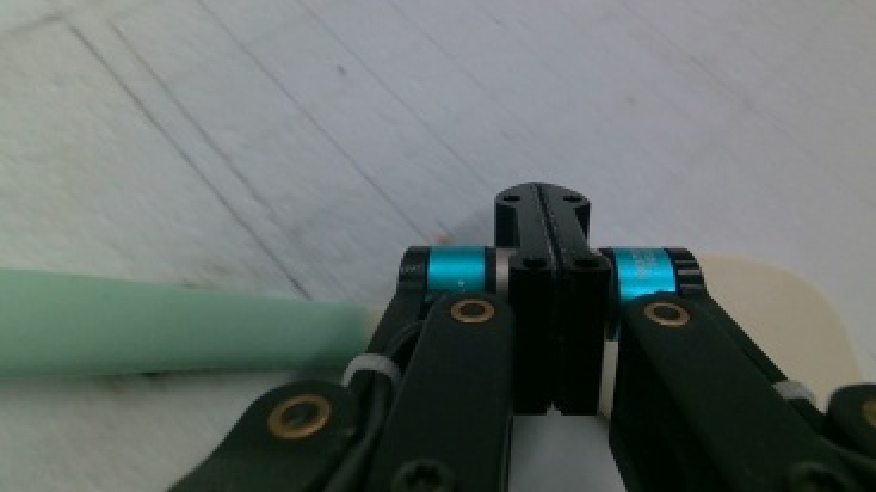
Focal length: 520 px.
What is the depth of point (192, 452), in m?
0.085
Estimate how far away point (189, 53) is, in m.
0.121
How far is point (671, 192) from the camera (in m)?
0.130
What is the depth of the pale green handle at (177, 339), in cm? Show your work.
True size ≈ 1.4 cm
Opposite edges: (177, 287), (177, 371)
Size in pixels = 371 - 287 = 84 px
Distance = focal length × true size / size in pixels = 520 × 1.4 / 84 = 8.7 cm
